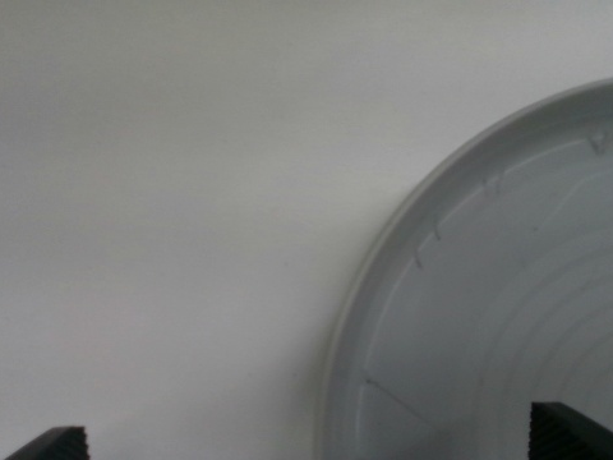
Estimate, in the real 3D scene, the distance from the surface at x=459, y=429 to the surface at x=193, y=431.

The distance separating the surface at x=459, y=429 and the surface at x=193, y=431 is roughly 2.8 inches.

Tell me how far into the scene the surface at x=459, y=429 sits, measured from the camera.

Measured from the camera, the surface at x=459, y=429 is 5.9 inches away.

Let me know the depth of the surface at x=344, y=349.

The surface at x=344, y=349 lies at roughly 6.0 inches from the camera.

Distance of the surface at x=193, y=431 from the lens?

The surface at x=193, y=431 is at a depth of 6.4 inches.

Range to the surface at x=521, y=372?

The z-distance from the camera to the surface at x=521, y=372 is 5.8 inches.

